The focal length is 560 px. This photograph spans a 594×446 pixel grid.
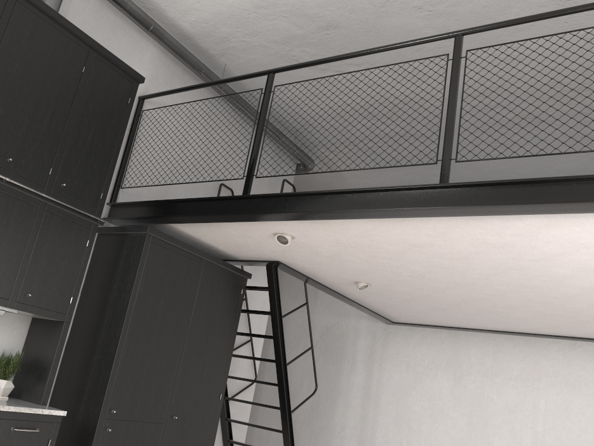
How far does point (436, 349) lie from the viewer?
280 inches

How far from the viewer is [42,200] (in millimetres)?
3864

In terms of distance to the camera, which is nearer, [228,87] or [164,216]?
[164,216]

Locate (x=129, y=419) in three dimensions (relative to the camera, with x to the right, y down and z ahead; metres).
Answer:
(-1.26, 1.49, 4.22)

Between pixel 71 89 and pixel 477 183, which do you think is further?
pixel 71 89

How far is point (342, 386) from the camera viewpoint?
7.60 m

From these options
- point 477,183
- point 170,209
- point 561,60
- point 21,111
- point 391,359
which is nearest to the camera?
point 477,183

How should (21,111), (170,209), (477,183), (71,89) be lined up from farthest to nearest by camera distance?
1. (170,209)
2. (71,89)
3. (21,111)
4. (477,183)

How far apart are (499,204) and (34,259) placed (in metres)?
3.00

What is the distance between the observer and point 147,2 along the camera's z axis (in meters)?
5.10

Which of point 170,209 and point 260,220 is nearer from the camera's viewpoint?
point 260,220

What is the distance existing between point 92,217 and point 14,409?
142 centimetres

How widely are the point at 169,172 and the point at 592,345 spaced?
4.95 m

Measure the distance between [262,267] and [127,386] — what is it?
273 centimetres

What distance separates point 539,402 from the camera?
6300mm

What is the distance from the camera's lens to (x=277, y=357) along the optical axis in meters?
5.45

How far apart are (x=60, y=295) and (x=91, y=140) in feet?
3.82

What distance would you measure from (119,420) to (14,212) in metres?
1.69

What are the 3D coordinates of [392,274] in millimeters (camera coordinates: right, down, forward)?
(839, 453, 4921)

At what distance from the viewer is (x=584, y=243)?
3369mm

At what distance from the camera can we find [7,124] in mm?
3685

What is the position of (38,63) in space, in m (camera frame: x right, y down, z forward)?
(-1.78, -1.10, 3.88)

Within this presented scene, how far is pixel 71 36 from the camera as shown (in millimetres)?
4099
